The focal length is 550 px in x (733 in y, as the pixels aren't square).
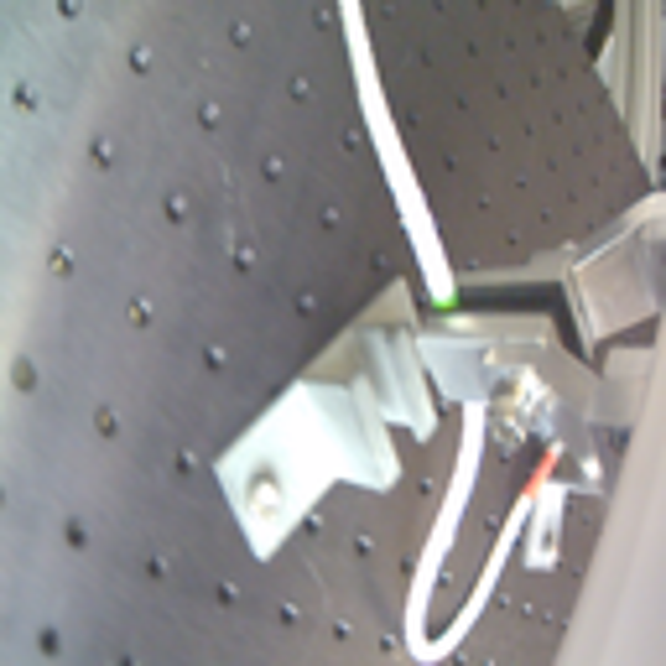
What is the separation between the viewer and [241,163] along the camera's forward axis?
0.166 meters

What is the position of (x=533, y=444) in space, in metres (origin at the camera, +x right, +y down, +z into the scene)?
(0.103, 0.042, 0.259)

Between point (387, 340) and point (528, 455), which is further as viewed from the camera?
point (528, 455)

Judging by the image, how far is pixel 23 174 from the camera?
0.127 metres

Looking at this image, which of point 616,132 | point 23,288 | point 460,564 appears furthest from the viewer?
point 616,132

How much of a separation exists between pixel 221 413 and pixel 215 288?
28mm

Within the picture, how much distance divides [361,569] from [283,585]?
0.033m

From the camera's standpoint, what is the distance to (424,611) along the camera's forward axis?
20.9 centimetres

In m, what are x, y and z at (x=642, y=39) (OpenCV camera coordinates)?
(0.380, -0.266, 0.558)

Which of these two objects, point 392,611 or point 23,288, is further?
point 392,611

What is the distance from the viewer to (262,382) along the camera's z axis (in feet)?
0.557

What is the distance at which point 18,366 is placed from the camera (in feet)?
0.413

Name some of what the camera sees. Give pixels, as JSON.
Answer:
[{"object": "cable", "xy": [392, 143]}]

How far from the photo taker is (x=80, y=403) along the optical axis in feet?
0.444

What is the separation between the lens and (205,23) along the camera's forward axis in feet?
0.522

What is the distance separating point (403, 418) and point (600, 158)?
0.751ft

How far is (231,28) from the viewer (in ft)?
0.540

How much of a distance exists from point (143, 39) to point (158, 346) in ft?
0.225
